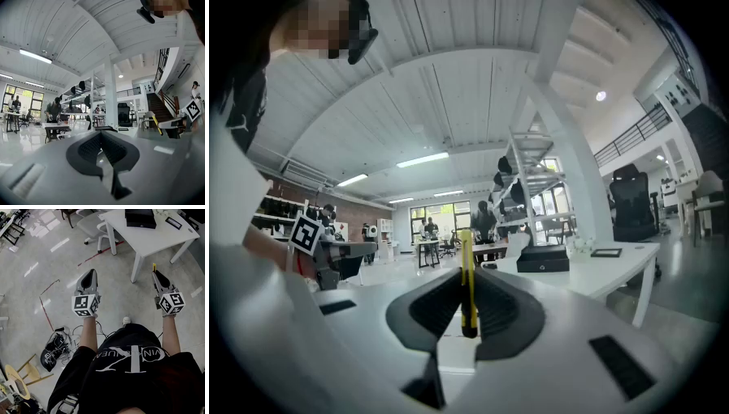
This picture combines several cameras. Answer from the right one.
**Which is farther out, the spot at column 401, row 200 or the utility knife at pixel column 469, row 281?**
The spot at column 401, row 200 is more distant.

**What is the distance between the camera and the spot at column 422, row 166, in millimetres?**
Roughly 3380 millimetres from the viewpoint.

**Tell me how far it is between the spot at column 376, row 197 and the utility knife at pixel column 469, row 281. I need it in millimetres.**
Straight line: 6075 millimetres.

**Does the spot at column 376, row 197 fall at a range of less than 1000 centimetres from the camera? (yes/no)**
yes

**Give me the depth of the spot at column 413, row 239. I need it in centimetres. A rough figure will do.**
About 482 centimetres from the camera.

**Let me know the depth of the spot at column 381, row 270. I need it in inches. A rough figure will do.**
Roughly 117 inches.

